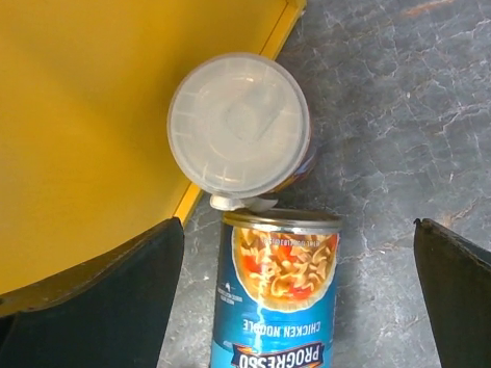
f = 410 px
gripper close to the white-lidded can at (237, 117): should it move right or left to back off?
(A) left
(B) right
Answer: B
Advancing 0.14 meters: do the gripper fingertips pass the white-lidded can at (237, 117)?
(A) Yes
(B) No
Answer: A
